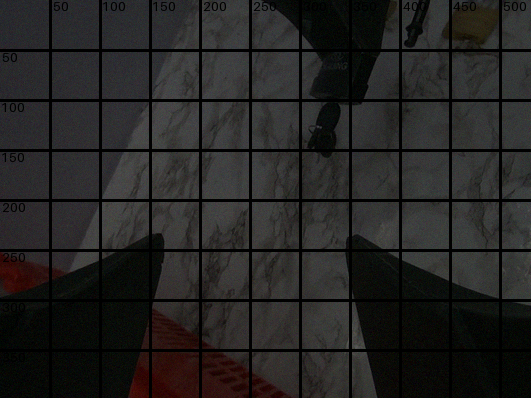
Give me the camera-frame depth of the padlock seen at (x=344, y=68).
10.4 inches from the camera.
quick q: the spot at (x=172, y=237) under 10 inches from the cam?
No.
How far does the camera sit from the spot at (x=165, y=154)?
It's 24.2 inches away.
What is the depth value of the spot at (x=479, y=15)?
It's about 17.1 inches away.
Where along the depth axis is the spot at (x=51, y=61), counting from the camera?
Its depth is about 20.5 inches.
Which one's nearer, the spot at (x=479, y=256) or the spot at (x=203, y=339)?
The spot at (x=479, y=256) is closer.
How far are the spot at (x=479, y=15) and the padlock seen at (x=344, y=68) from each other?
Straight line: 12.3 inches.
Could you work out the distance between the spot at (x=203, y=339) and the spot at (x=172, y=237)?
The distance is about 6.8 inches.
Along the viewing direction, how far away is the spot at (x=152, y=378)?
The depth is 9.4 inches.
